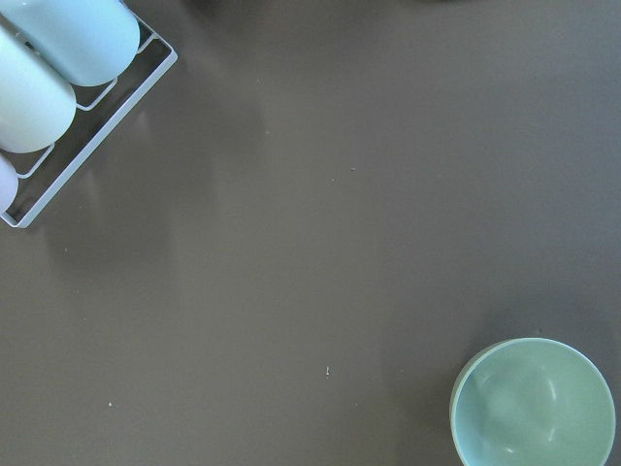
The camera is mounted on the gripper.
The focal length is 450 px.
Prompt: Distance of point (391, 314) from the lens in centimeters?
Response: 42.7

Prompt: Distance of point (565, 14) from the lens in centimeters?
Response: 43.6

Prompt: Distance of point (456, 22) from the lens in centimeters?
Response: 43.8

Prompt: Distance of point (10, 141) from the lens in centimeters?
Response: 34.1

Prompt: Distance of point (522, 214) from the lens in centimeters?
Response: 42.9

